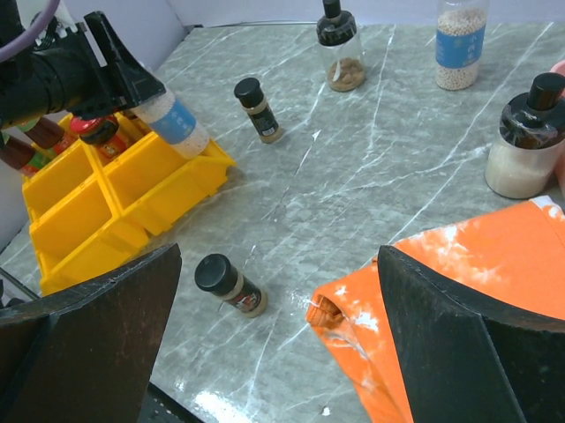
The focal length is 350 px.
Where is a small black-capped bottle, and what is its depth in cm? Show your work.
Position in the image: (216, 277)
Edges: (220, 299), (242, 275)
Span in pixels = sqrt((242 - 220)^2 + (299 - 275)^2) = 33 px
Real span ≈ 3.4 cm
Depth = focal length * real span / span in pixels = 350 * 3.4 / 33 = 36.1 cm
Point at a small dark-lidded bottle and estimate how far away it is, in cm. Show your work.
Position in the image: (18, 154)
Edges: (13, 167), (27, 144)
Span in pixels = sqrt((27 - 13)^2 + (167 - 144)^2) = 27 px
Real span ≈ 4.9 cm
Depth = focal length * real span / span in pixels = 350 * 4.9 / 27 = 63.5 cm
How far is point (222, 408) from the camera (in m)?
0.382
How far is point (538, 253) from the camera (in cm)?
31.8
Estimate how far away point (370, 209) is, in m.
0.454
